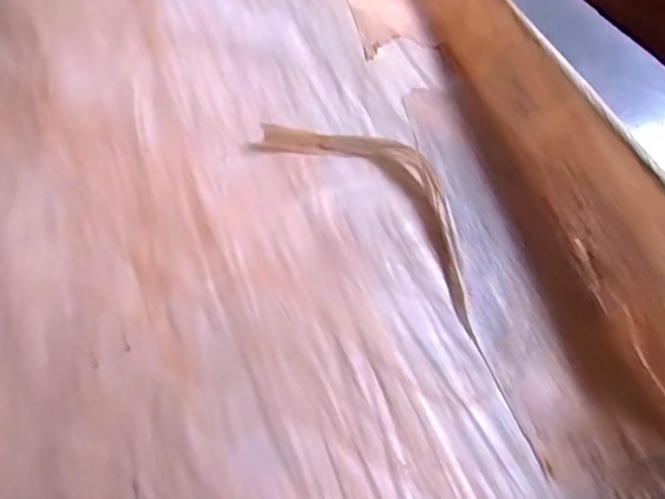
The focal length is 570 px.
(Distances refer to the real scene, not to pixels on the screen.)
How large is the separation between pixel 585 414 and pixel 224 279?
489mm

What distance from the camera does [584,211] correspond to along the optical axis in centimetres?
81.5

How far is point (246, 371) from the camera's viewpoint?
0.722 meters

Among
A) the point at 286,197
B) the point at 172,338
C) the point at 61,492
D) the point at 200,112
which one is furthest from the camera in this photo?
the point at 200,112

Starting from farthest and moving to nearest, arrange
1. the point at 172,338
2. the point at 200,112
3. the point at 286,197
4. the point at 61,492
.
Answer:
the point at 200,112, the point at 286,197, the point at 172,338, the point at 61,492

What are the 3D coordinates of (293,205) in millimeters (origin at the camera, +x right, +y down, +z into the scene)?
(-60, -68, 880)

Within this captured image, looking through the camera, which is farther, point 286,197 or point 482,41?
point 482,41

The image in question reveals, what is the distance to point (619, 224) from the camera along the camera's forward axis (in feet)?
2.508

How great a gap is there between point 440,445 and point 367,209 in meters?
0.365

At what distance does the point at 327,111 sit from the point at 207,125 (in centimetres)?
21.1

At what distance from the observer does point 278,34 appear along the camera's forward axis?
3.700 feet

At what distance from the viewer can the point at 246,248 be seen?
0.834 meters

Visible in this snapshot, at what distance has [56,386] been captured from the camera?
727 millimetres

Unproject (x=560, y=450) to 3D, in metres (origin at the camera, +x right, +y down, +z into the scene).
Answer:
(0.259, 0.229, 0.654)

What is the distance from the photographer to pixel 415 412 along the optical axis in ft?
2.243

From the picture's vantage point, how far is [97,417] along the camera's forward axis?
69.8cm

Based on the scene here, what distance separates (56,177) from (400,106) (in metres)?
0.583

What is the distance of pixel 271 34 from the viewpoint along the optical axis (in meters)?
1.130

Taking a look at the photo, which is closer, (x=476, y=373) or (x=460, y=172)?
(x=476, y=373)

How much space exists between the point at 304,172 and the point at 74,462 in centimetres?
51.4

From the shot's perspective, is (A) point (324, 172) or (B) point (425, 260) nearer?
(B) point (425, 260)

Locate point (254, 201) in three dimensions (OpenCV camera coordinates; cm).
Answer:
(-12.1, -7.4, 89.0)

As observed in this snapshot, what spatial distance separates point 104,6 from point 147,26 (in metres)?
0.123
